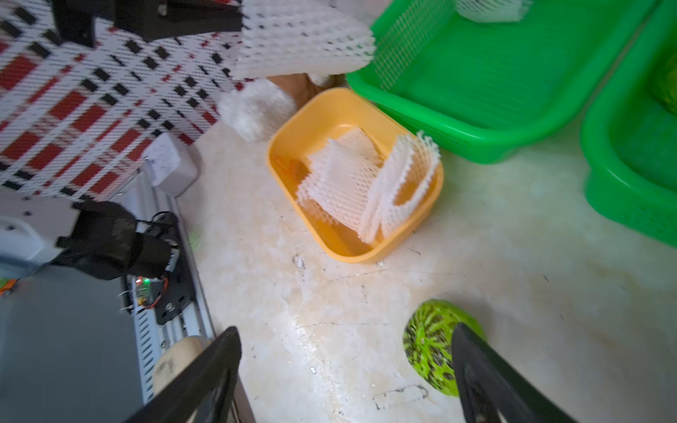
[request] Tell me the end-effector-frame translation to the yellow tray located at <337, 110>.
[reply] 0.9 cm left / 4.7 cm up / 35.4 cm forward.
